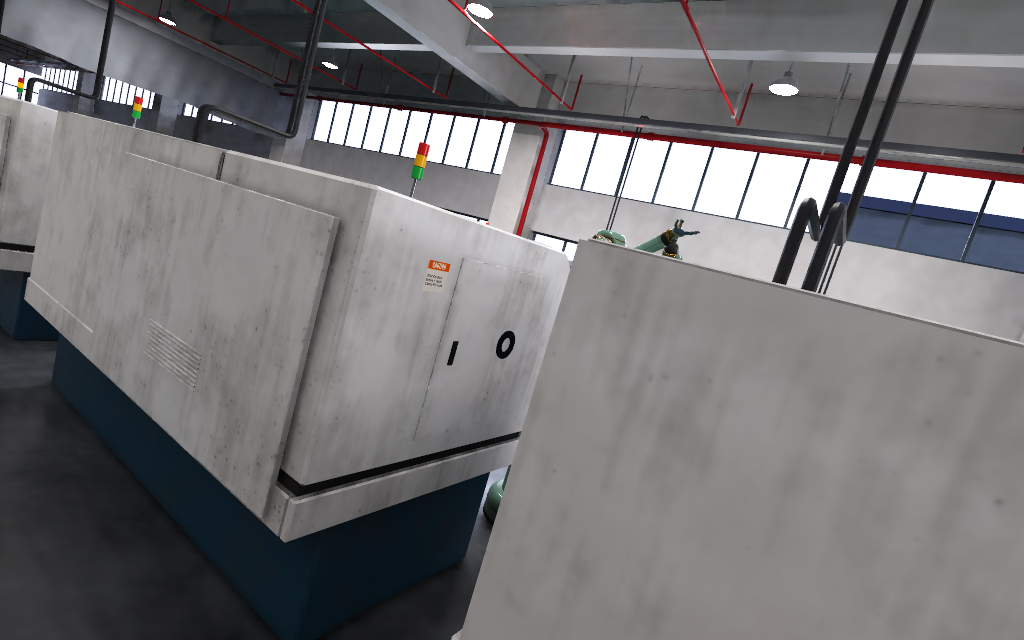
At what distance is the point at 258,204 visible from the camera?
5.177 ft

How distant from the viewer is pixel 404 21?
7.210 meters

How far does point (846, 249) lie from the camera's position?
7711 millimetres

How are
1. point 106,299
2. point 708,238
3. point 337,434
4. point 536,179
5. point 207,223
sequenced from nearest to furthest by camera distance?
point 337,434
point 207,223
point 106,299
point 708,238
point 536,179

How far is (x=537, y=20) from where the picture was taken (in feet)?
24.456

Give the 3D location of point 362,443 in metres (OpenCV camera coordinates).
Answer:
(-0.464, 0.383, 1.592)

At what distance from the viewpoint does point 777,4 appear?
573.9 cm

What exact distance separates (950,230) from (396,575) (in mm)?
21572

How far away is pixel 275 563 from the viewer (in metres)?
1.734

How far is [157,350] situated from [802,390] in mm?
2064

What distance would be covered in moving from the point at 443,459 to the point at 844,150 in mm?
1692

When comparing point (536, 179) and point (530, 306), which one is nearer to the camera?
point (530, 306)

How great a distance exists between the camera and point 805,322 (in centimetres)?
79.5

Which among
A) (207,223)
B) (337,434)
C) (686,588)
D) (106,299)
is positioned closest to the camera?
(686,588)

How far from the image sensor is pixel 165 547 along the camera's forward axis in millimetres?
1964

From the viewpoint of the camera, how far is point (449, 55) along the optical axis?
8.042 metres

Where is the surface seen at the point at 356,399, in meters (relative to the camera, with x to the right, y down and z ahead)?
(-0.459, 0.235, 1.516)

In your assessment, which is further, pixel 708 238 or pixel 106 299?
pixel 708 238

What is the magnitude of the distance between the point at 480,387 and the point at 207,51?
14.216 metres

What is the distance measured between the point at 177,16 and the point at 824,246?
606.27 inches

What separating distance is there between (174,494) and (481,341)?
1445mm

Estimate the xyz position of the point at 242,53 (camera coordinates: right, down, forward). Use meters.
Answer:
(-6.974, -6.896, 13.280)

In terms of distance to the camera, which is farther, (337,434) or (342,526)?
(342,526)
